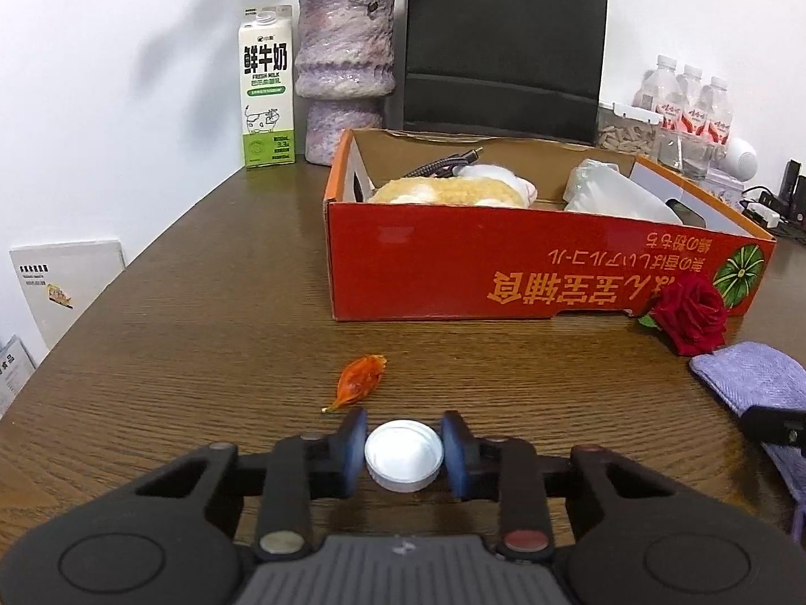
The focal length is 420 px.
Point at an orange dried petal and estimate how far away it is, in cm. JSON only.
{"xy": [360, 377], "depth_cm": 18.6}
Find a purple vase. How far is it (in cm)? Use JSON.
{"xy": [345, 71], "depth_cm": 44.6}
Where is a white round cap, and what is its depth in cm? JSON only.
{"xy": [404, 455], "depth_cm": 14.5}
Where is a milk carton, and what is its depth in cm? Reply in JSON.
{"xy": [267, 88], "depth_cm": 47.8}
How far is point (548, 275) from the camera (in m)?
0.226
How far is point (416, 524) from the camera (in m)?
0.138
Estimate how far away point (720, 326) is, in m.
0.204
